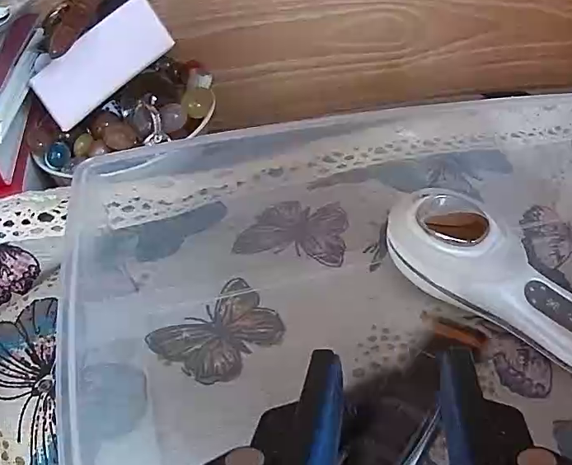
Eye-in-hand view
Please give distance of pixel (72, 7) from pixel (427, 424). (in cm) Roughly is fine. 24
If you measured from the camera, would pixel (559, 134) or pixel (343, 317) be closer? pixel (343, 317)
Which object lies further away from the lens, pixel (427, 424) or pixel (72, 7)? pixel (72, 7)
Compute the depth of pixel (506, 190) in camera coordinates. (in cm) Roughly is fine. 27
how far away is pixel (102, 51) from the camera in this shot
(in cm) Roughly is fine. 22
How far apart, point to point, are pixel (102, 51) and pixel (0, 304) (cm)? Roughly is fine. 13
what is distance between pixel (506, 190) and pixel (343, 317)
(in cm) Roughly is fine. 13
